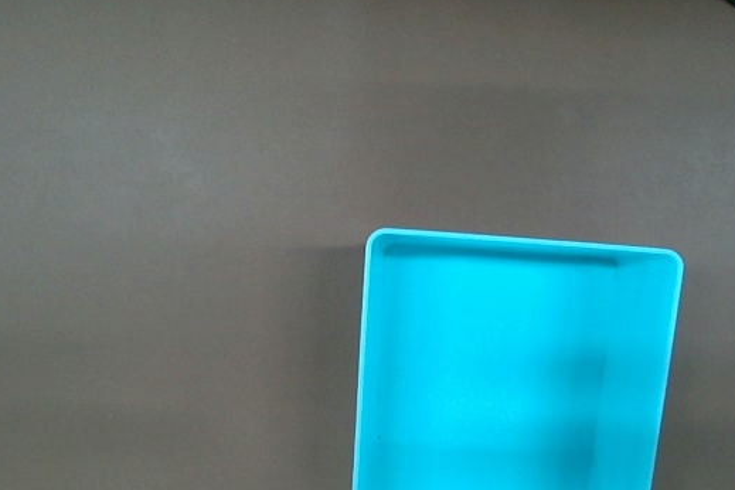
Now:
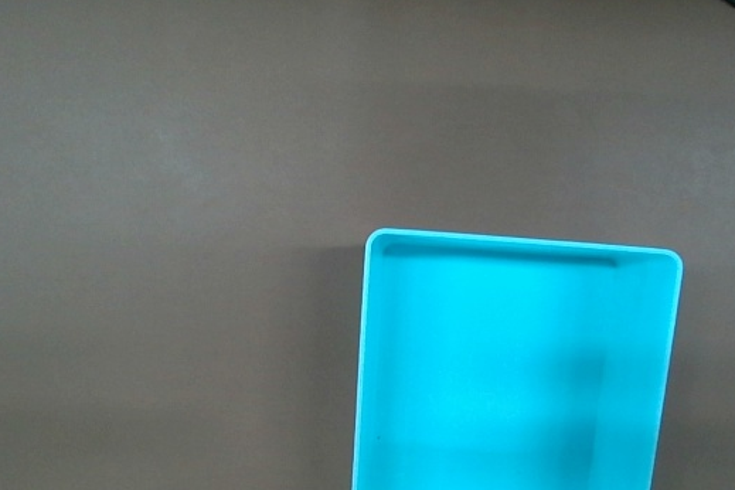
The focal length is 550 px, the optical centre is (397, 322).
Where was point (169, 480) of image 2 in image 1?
[169, 480]
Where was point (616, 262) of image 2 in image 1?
[617, 262]
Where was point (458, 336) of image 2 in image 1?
[458, 336]
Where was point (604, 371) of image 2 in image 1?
[604, 371]
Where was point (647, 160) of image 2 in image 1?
[648, 160]
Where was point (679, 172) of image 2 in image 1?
[679, 171]
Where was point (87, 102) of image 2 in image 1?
[87, 102]
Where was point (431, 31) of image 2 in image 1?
[431, 31]
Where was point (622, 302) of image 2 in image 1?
[623, 302]
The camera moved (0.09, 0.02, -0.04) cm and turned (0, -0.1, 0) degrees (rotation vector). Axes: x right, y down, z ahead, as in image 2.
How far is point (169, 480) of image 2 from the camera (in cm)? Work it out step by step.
In image 1: (169, 480)
Lens distortion: small
With the camera's turn undone = (169, 480) rotated by (0, 0.1, 0) degrees = (170, 480)
Shift in x = 170 - 169 = 1 px, too small to triangulate
Estimated depth ≈ 54.7 cm
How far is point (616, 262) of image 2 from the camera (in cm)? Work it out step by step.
In image 1: (617, 262)
Lens distortion: small
With the camera's turn undone = (617, 262) rotated by (0, 0.1, 0) degrees = (618, 262)
Shift in x = 618 - 616 = 2 px, too small to triangulate
Estimated depth ≈ 51.3 cm
